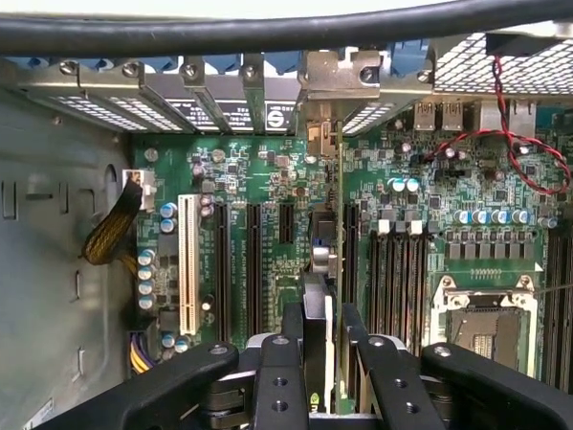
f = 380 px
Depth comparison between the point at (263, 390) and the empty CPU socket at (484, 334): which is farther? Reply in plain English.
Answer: In terms of distance to the camera, between the point at (263, 390) and the empty CPU socket at (484, 334) the larger belongs to the empty CPU socket at (484, 334).
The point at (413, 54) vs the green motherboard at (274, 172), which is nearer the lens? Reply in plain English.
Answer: Between the point at (413, 54) and the green motherboard at (274, 172), the one that comes first in depth is the point at (413, 54).
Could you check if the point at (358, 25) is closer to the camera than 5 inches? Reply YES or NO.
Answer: YES.
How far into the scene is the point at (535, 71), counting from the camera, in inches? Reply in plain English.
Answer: From where the picture was taken, the point at (535, 71) is about 6.5 inches away.
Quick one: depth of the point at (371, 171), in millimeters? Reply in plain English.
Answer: The point at (371, 171) lies at roughly 246 millimeters from the camera.
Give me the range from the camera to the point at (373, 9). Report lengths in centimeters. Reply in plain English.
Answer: The camera sees the point at (373, 9) at a depth of 8.8 centimeters.
